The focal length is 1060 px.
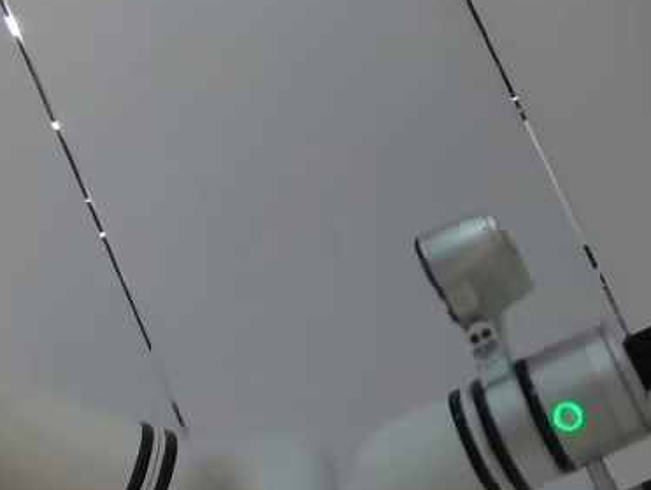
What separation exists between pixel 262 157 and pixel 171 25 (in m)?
0.147

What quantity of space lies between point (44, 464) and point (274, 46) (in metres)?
0.557

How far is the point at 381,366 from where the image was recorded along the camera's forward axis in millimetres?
964

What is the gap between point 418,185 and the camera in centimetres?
99.4

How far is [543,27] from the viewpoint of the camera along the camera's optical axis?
0.948 meters

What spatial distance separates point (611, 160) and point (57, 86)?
497 mm

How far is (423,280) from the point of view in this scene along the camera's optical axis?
3.216 ft

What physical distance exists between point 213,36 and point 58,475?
551 millimetres

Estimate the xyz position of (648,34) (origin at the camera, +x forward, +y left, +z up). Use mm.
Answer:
(826, -254, 166)

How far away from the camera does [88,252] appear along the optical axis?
3.097 feet

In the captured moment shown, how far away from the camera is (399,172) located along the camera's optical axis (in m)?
0.993

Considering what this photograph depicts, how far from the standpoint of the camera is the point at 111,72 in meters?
0.972

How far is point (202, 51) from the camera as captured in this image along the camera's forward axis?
3.231 ft

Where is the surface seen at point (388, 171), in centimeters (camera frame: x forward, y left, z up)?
(99.2, -5.9, 6.9)

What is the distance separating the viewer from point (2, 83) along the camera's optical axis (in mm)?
956

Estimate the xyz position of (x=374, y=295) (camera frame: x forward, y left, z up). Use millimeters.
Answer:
(973, -45, -47)

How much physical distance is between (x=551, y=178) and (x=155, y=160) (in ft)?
1.222

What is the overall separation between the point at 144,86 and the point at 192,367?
25.7 cm
